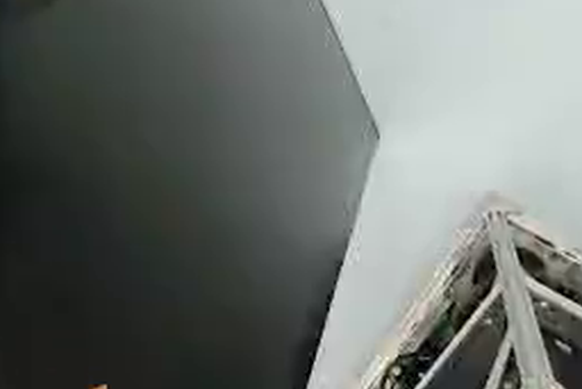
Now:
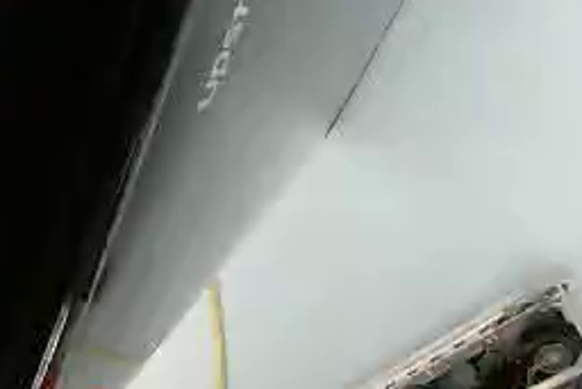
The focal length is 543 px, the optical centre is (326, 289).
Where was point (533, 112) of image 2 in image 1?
[401, 61]
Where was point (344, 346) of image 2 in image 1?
[338, 340]
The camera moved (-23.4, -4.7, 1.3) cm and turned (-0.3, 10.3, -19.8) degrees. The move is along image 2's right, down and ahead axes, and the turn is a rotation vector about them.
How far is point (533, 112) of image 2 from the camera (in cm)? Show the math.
Same point in image 1: (401, 61)
Lens distortion: small
Without the rotation = (401, 61) rotated by (0.3, -10.3, 19.8) degrees = (377, 84)
Shift in x = 377 - 533 = -156 px
Pixels from centre = 377 - 326 = 51 px
Depth = (focal length × move right - pixels from centre × move ahead) / shift = (543 × (-23.4) - 51 × 1.3) / (-156) = (-12706.2 - 66.3) / (-156) = -12772.5 / (-156) = 81.9 cm
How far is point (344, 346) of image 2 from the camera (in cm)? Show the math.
Same point in image 1: (338, 340)
Lens distortion: small
Without the rotation = (338, 340) rotated by (0.3, -10.3, 19.8) degrees = (224, 322)
Shift in x = 224 - 344 = -120 px
Pixels from centre = 224 - 326 = -102 px
Depth = (focal length × move right - pixels from centre × move ahead) / shift = (543 × (-23.4) - (-102) × 1.3) / (-120) = (-12706.2 - (-132.6)) / (-120) = -12573.6 / (-120) = 104.8 cm
